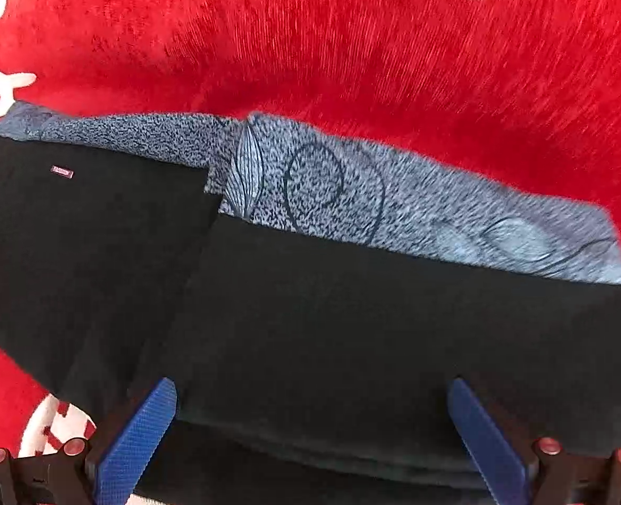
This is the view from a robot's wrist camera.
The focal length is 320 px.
What distance is the spot at (530, 273) from the camera at?
0.128 m.
need distance the spot at (410, 165) to the spot at (366, 389)
0.097 m.
Tell me how far into the scene the spot at (208, 39) sits, measured from the camera.
0.180 m.
Distance of the spot at (366, 389) from the lens?
0.102 m.
Does the spot at (410, 165) lie beyond 0.1 m of the camera?
Yes.
depth of the spot at (428, 476)
0.092 m.
Quick one: depth of the spot at (395, 375)?
0.104 m.
